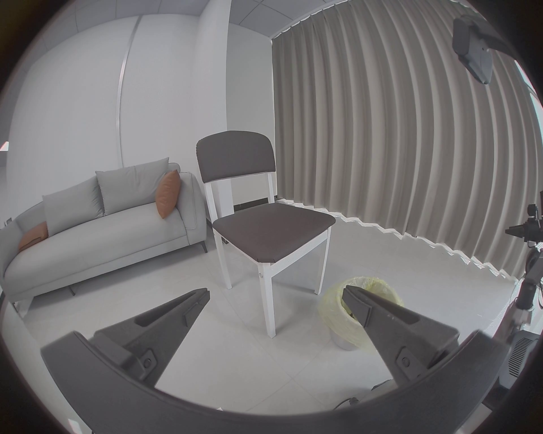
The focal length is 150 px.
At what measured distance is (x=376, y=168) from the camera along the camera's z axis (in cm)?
122.8

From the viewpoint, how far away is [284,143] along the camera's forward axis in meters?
2.064

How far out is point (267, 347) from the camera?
47.0cm

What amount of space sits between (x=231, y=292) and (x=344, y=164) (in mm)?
1674

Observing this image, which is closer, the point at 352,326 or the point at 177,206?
the point at 352,326

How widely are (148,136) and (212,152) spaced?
1.233 metres

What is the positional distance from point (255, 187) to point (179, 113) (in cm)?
138.8

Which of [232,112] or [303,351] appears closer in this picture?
[303,351]

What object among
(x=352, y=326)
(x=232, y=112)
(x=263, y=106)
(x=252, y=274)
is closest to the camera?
(x=352, y=326)

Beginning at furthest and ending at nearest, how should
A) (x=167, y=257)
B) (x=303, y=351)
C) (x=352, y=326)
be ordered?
(x=167, y=257) > (x=303, y=351) > (x=352, y=326)

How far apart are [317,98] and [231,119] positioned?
1.104 m

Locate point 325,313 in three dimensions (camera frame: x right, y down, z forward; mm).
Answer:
(185, 330, 436)

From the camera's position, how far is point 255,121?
1.866 m

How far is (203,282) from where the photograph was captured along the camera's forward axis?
0.823 meters

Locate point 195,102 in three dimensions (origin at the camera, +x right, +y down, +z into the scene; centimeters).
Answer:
(-72.9, -110.6, 107.2)

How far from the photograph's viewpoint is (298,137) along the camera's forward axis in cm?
184.0

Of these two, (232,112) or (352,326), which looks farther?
(232,112)

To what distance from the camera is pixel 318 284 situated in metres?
0.698

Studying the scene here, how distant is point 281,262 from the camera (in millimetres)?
419

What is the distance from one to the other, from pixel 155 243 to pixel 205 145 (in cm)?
74.9

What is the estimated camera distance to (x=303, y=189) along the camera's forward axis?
206.0 cm

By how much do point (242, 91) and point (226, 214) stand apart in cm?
174.8

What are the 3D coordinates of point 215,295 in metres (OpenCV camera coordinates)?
(-0.309, 0.430, 0.726)
